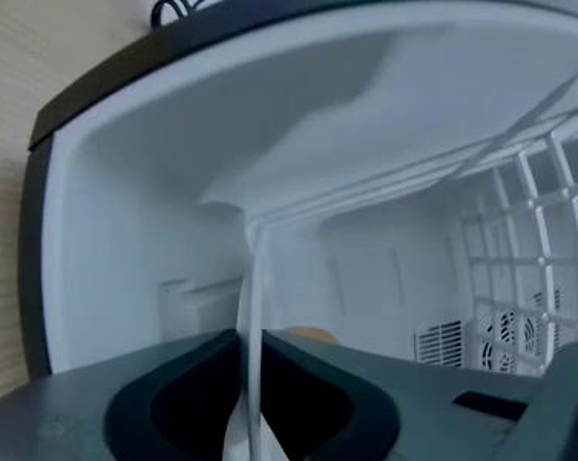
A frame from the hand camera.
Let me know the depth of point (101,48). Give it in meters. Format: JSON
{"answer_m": 0.098}
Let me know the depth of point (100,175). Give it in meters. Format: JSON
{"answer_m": 0.055}
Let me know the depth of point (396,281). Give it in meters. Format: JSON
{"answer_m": 0.213}
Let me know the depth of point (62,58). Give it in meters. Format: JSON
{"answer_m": 0.069}
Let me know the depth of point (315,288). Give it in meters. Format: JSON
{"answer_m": 0.218}
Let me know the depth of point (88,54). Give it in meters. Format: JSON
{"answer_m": 0.087}
